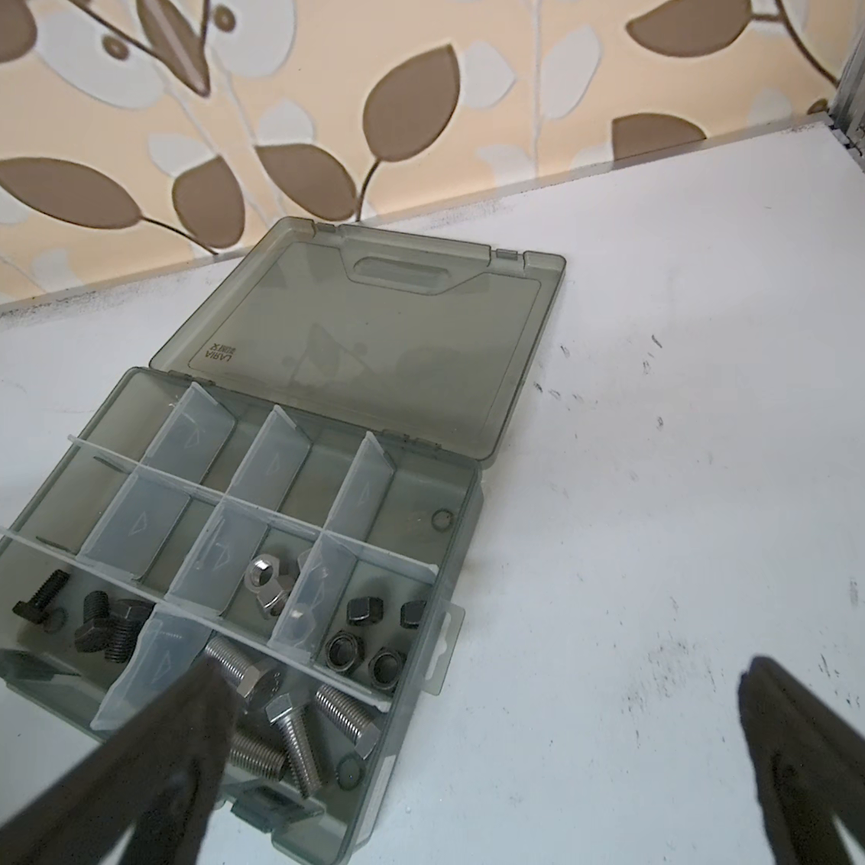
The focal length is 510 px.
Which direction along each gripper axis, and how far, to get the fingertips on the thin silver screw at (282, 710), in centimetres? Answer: Left: 11.1 centimetres, down: 18.8 centimetres and forward: 12.0 centimetres.
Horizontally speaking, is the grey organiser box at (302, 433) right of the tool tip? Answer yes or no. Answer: No.
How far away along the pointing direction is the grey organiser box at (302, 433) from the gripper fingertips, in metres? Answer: About 0.270 metres.
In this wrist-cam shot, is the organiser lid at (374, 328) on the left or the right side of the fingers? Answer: Left.
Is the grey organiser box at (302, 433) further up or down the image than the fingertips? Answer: Up.
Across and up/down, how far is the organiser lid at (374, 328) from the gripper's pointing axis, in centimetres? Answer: Left: 9.2 centimetres and down: 6.5 centimetres.
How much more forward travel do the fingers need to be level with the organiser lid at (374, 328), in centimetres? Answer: About 35.8 centimetres.
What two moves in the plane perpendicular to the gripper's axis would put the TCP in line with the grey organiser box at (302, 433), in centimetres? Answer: Left: 13.3 centimetres and down: 11.0 centimetres.
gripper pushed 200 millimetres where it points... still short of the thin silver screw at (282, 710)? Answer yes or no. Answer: No.
